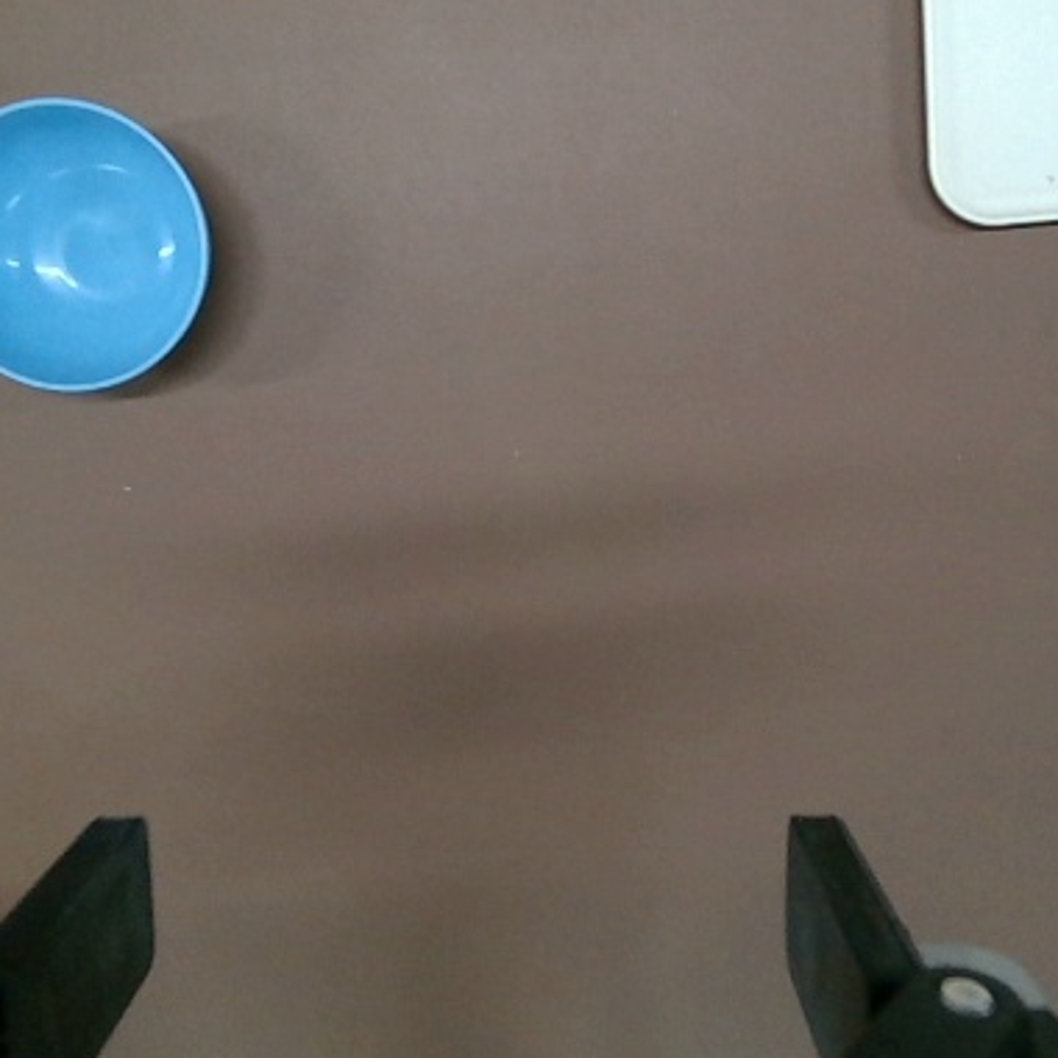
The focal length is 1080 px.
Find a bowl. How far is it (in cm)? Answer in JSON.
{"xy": [65, 238], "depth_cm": 53.4}
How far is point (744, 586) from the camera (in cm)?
57.1
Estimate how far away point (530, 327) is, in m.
0.55
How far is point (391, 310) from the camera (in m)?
0.55
